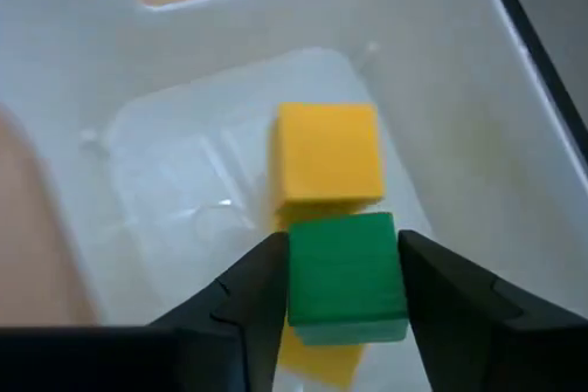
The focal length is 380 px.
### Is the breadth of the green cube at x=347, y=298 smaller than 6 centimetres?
yes

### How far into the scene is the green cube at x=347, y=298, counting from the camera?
The camera is 9.2 centimetres from the green cube at x=347, y=298.

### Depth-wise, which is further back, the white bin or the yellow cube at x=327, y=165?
I'd go with the white bin.

